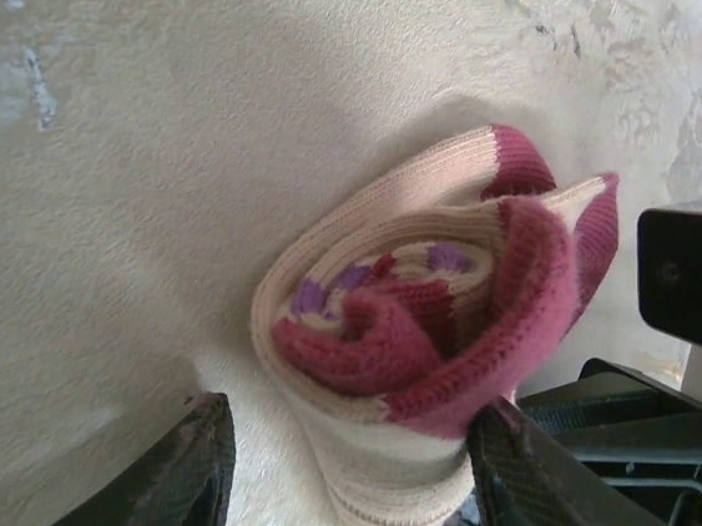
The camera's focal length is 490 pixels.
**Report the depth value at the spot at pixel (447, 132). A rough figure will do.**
140 millimetres.

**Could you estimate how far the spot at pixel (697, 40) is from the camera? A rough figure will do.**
279 millimetres.

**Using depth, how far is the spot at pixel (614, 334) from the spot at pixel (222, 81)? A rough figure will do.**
234 millimetres.

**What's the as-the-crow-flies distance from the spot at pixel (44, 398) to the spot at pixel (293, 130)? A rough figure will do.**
69 millimetres.

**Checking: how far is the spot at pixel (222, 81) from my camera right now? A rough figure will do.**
93 millimetres.

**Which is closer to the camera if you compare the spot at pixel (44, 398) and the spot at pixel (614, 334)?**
The spot at pixel (44, 398).

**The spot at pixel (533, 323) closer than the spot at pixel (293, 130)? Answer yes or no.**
Yes.

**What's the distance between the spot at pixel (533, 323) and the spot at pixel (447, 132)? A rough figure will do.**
75 millimetres.

